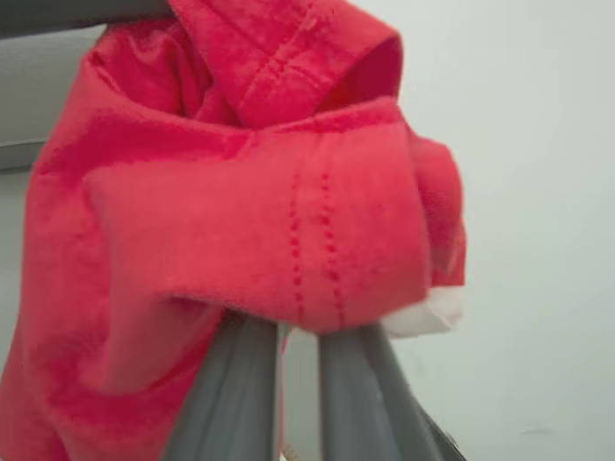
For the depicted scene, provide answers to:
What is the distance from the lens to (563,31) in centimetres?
43.9

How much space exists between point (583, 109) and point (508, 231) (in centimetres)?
15.7

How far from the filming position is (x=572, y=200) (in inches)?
18.21

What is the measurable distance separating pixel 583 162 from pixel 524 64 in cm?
12.5

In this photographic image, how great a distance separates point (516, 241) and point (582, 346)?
0.126m

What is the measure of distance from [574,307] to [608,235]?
8.6cm

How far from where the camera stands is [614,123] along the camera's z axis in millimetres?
418

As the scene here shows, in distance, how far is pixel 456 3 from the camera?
0.485 meters

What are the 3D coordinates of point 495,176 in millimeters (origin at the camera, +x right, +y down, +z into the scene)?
(226, -66, 531)

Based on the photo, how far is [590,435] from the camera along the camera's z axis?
478mm

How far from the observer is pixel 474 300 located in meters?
0.576

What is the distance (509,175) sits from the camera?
0.517m

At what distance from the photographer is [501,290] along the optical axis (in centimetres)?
54.7

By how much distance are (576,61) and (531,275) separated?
0.766 feet

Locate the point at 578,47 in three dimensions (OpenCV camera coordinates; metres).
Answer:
(0.272, -0.183, 0.431)

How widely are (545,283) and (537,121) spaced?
0.585 ft

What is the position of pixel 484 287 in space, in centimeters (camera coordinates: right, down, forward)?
(22.2, 7.0, 56.5)

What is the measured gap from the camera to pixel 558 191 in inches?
18.63
